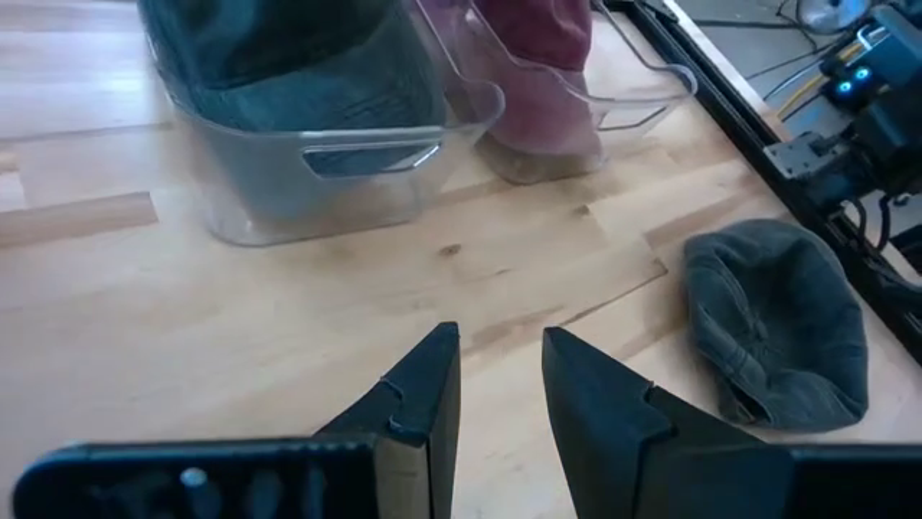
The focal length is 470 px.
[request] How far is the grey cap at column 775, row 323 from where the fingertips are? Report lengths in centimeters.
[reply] 43.1cm, roughly.
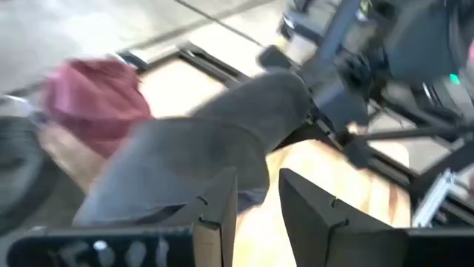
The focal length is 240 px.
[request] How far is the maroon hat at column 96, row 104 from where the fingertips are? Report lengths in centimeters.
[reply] 34.8cm, roughly.
